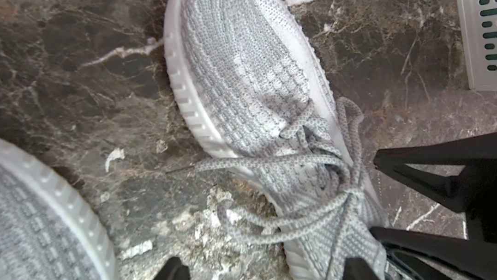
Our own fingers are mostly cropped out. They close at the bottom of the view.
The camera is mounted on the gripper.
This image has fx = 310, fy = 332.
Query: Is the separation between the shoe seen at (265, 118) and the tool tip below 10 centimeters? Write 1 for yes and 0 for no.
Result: 1
